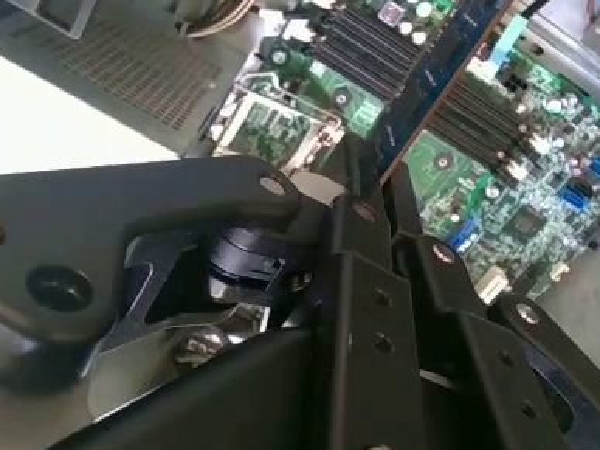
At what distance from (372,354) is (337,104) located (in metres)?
0.298

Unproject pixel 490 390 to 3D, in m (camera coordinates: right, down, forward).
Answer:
(0.025, 0.022, 0.081)

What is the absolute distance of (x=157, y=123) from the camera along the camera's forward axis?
0.243 meters

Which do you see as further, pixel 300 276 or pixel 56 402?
pixel 300 276

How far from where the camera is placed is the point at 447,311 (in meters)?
0.101

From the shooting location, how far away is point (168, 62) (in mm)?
295

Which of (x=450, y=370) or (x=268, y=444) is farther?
(x=450, y=370)

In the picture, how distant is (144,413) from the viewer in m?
0.067

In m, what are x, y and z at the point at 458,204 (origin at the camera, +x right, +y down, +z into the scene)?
(0.102, -0.014, 0.390)

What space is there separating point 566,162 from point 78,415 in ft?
1.175

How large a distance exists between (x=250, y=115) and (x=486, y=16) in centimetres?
25.2

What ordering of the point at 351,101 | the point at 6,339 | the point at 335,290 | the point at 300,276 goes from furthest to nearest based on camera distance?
the point at 351,101 → the point at 300,276 → the point at 335,290 → the point at 6,339

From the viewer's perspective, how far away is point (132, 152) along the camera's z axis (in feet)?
0.764

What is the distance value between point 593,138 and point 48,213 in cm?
35.4

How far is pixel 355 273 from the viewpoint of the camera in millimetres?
94

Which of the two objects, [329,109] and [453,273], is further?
[329,109]

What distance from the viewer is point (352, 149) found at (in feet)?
0.487

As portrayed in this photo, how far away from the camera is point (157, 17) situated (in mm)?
336

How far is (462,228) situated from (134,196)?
0.334 meters

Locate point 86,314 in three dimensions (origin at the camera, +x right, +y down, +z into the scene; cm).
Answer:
(-2.4, 1.0, 7.1)

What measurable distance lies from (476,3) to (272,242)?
7.7 cm

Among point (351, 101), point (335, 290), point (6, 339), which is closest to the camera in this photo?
point (6, 339)

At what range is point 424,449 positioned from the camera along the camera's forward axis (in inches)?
2.70
